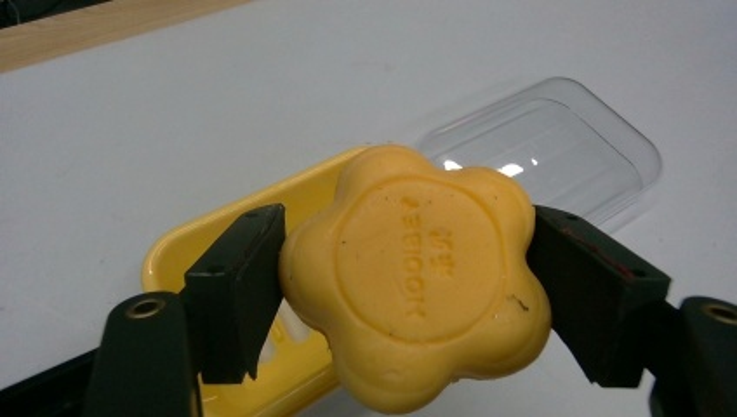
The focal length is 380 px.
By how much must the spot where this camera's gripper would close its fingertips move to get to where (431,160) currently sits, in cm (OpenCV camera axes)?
(2.9, -3.7, 12.1)

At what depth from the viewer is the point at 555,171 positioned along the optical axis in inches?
9.21

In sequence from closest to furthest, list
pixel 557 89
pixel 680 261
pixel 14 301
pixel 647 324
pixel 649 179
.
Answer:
pixel 647 324
pixel 14 301
pixel 680 261
pixel 649 179
pixel 557 89

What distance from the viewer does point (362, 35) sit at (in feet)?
0.961

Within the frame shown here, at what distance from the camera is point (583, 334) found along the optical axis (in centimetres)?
7.5

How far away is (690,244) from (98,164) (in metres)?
0.350

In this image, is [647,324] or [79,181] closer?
[647,324]

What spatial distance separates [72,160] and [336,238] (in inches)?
9.14

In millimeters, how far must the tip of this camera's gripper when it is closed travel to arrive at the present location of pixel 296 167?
132

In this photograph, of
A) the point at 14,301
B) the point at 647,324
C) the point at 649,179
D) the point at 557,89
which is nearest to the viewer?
the point at 647,324

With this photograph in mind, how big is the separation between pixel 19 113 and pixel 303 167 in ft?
0.628

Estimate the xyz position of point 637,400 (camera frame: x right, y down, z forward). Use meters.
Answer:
(0.122, 0.088, 0.171)

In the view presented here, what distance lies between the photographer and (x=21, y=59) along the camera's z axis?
0.960 feet

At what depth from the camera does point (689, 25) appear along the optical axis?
0.313 metres

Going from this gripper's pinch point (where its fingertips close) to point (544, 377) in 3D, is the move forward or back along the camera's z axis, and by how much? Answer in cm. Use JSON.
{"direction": "forward", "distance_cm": 6.1}

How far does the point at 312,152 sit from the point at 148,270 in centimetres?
11.4

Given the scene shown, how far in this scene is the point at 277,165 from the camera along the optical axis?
230mm

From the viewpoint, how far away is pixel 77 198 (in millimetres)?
214

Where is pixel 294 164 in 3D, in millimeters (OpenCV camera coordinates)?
(-45, -27, 231)

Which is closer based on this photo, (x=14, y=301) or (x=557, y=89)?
(x=14, y=301)

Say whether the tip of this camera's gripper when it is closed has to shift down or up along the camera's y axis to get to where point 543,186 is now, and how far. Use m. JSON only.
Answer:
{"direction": "up", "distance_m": 0.021}

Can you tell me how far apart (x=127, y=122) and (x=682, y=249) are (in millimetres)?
343

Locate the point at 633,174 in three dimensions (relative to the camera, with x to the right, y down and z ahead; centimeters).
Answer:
(16.6, -2.2, 23.5)

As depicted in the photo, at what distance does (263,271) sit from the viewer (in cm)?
7.9

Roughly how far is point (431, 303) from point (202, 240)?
0.435 ft

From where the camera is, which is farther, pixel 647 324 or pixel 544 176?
pixel 544 176

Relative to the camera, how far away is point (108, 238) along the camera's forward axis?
0.203 m
